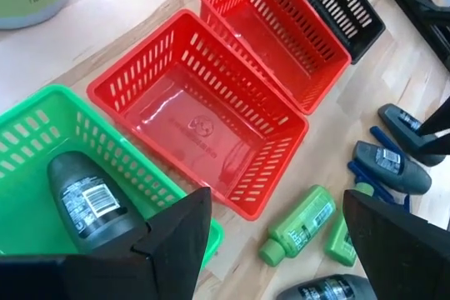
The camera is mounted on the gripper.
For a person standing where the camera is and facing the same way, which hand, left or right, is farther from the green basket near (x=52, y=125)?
right

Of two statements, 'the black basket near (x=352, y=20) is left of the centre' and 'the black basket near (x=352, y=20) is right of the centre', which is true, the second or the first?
the second

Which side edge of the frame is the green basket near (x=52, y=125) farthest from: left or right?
right

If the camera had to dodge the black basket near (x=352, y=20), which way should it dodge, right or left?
left

